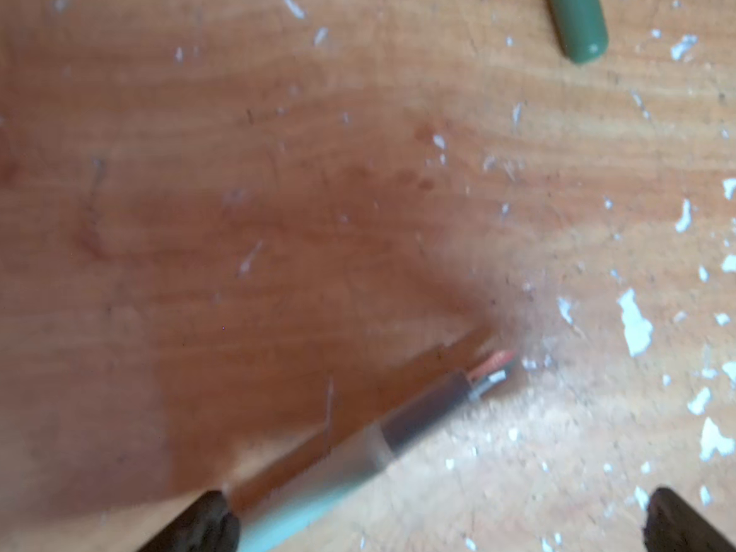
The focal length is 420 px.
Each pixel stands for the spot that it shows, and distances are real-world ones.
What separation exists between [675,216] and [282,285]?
0.370 ft

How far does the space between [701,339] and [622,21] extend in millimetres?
94

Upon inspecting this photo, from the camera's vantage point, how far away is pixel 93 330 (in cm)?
10.7

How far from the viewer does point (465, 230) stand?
10.9cm

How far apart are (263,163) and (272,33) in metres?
0.026

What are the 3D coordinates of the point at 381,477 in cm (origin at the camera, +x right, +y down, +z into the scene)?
(0.5, 5.3, 12.1)

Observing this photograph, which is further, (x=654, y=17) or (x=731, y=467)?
(x=731, y=467)

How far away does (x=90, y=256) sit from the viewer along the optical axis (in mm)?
104

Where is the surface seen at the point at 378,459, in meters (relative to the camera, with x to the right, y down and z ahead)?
(0.004, 0.043, 0.109)

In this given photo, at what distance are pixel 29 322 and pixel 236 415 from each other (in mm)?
47

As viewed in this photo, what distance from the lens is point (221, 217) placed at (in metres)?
0.104

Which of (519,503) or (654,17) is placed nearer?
(654,17)

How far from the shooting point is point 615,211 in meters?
0.112

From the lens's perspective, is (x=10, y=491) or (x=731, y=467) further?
(x=731, y=467)

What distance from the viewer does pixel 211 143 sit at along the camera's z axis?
0.331 ft

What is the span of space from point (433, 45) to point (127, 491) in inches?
4.96

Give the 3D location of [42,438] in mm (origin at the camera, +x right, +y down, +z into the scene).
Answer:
(-73, 35, 111)

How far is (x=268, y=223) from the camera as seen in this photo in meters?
0.105

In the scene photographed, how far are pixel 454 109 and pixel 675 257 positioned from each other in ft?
0.263

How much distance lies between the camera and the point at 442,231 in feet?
0.357

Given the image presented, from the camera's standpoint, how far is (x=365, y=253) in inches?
4.27
